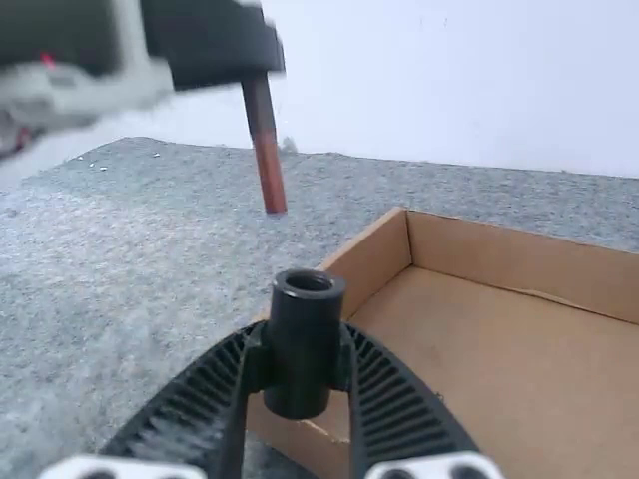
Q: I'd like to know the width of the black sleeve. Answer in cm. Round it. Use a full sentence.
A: The span of the black sleeve from edge to edge is 2 centimeters.
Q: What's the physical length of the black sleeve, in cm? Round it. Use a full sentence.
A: The true length of the black sleeve, not its pixel size, is 4 centimeters.
